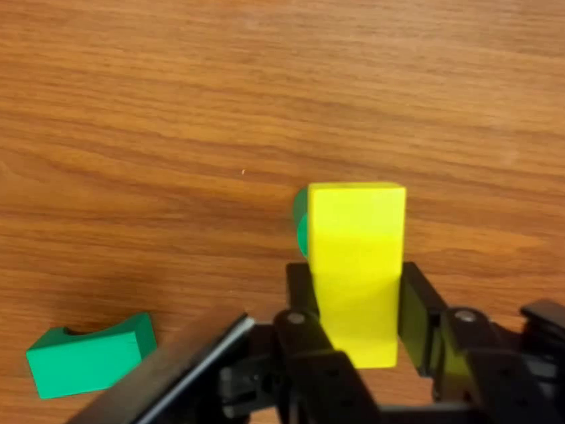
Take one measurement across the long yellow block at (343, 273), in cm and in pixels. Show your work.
True size ~ 2.9 cm
Edges: (311, 272), (400, 276)
Size in pixels = sqrt((400 - 311)**2 + (276 - 272)**2) = 89 px
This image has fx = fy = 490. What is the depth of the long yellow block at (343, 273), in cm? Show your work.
Distance from the camera = focal length * true size / size in pixels = 490 * 2.9 / 89 = 16.0 cm
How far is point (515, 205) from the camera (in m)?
0.27
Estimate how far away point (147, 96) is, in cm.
25.9
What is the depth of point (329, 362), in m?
0.10
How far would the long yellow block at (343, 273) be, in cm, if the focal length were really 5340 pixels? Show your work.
Distance from the camera = focal length * true size / size in pixels = 5340 * 2.9 / 89 = 174.0 cm
